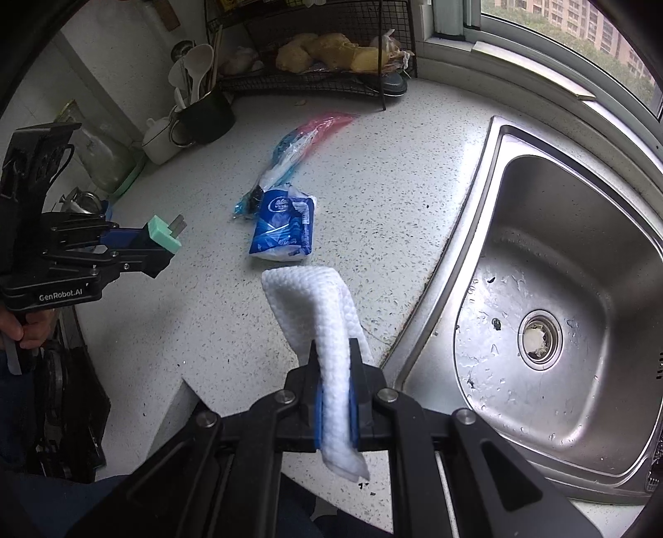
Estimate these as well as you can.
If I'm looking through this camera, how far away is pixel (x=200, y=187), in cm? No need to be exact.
29 cm
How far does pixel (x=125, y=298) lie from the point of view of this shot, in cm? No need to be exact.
26 cm
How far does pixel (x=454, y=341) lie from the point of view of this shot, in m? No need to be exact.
0.17 m
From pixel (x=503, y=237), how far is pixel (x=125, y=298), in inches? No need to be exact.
24 in
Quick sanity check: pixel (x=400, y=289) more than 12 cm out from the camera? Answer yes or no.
Yes
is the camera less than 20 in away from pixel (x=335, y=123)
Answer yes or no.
Yes
